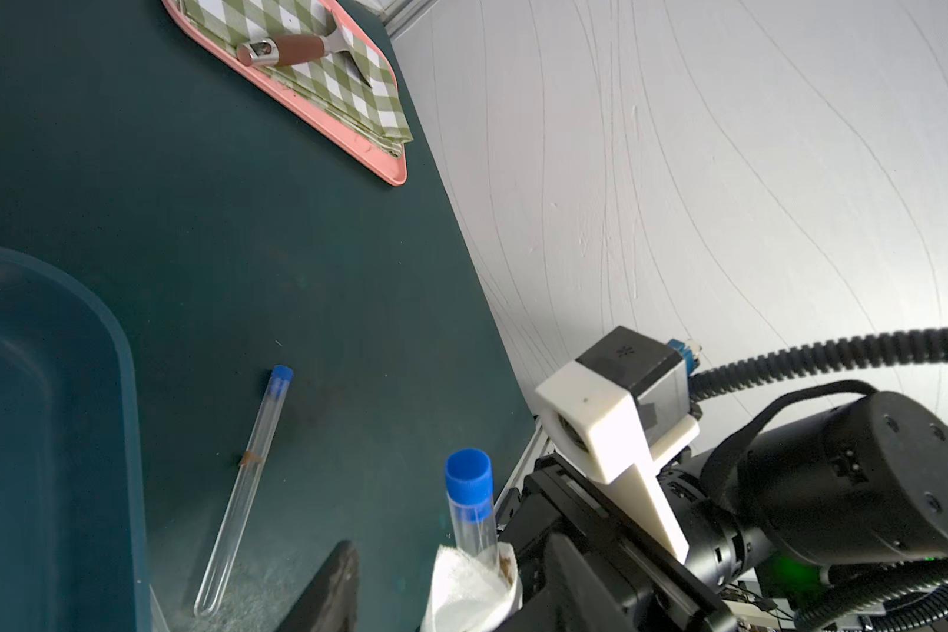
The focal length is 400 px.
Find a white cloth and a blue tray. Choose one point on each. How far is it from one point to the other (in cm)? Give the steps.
White cloth: at (475, 597), depth ≈ 14.5 cm
Blue tray: at (19, 555), depth ≈ 18.3 cm
Gap in the image plane ≈ 20.9 cm
Depth gap = 18.3 − 14.5 = 3.8 cm
Straight-line distance = √(gap in the image plane² + depth gap²) = √(20.9² + 3.8²) = 21.2 cm
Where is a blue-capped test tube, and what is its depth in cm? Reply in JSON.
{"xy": [224, 553], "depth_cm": 25.4}
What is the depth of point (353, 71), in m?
0.51
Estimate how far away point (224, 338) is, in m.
0.29
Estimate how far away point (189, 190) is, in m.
0.30
